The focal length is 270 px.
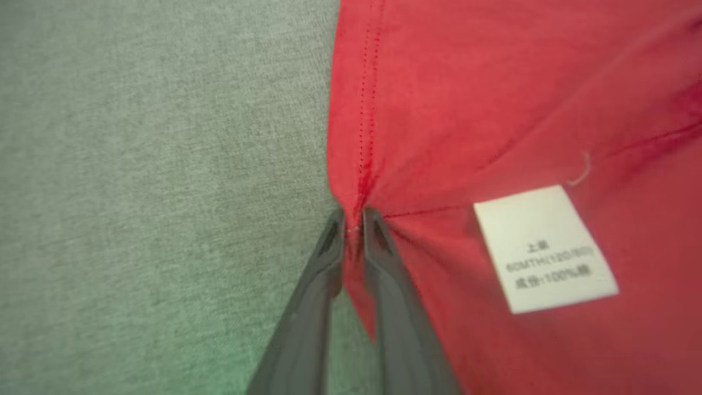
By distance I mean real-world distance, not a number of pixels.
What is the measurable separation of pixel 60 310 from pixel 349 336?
0.332ft

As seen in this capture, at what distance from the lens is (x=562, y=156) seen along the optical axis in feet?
0.310

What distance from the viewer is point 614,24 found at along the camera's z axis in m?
0.110

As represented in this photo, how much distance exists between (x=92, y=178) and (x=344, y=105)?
99 mm

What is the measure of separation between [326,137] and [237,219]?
1.78 inches

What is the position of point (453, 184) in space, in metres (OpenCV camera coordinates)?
(0.037, -0.009, 0.096)

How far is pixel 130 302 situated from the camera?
0.293ft

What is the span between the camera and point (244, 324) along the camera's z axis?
3.56 inches

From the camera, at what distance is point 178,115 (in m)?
0.103

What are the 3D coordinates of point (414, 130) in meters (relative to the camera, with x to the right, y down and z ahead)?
(0.024, -0.030, 0.101)

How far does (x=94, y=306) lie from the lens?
88 millimetres

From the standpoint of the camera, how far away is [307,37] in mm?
114

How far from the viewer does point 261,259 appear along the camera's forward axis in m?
0.094

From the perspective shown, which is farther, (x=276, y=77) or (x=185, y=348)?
(x=276, y=77)

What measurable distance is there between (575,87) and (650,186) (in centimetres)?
4.6

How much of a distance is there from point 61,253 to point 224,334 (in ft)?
0.220

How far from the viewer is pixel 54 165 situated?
0.097 m

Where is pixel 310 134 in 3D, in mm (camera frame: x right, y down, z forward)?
(-16, -30, 104)

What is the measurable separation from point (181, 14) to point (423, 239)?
0.466ft

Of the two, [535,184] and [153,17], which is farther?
[153,17]
